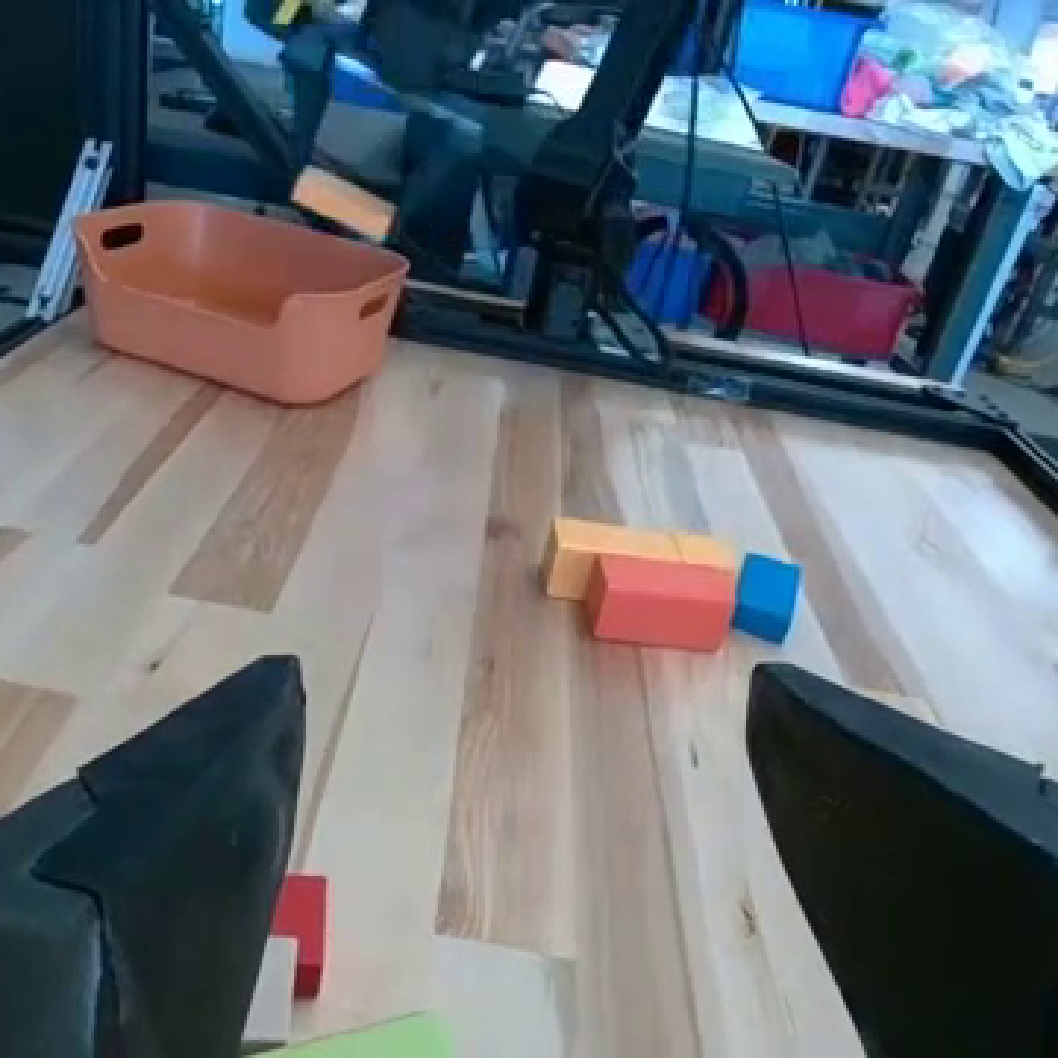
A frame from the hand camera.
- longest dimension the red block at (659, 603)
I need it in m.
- 0.066m.
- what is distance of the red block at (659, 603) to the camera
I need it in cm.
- 43.3cm.
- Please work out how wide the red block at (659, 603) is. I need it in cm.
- 3.9cm.
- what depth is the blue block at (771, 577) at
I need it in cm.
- 48.3cm.
